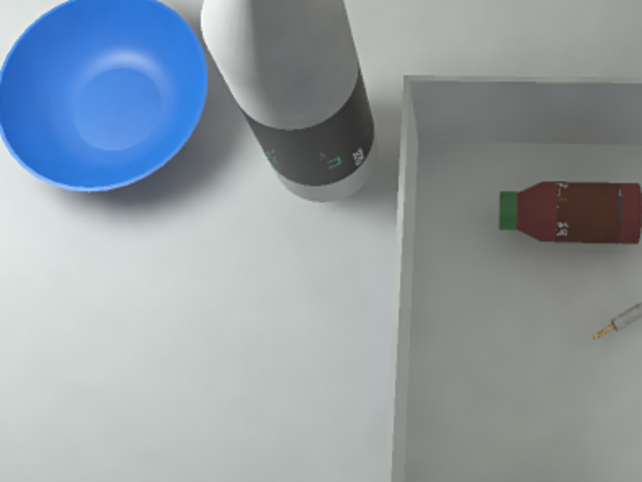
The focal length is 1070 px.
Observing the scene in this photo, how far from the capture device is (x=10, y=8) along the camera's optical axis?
0.944 meters

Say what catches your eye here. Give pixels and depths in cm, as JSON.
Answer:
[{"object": "plug", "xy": [626, 319], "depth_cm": 78.2}, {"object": "bowl", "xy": [100, 90], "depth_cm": 90.5}]

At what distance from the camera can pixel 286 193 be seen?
861 mm

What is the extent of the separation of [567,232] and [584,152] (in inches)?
3.37

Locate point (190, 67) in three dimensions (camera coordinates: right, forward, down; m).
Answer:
(-0.106, 0.877, -0.142)

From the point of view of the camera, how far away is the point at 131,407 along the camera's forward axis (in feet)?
2.725

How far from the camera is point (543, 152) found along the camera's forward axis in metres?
0.837

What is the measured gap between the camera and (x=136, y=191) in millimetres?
880

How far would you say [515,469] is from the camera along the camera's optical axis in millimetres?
774

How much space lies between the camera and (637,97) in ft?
2.432

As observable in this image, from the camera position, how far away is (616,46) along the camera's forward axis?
0.856 metres

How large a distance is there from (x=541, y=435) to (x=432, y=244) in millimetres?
166

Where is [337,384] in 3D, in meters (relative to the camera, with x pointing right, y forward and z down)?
(0.013, 0.813, 0.108)
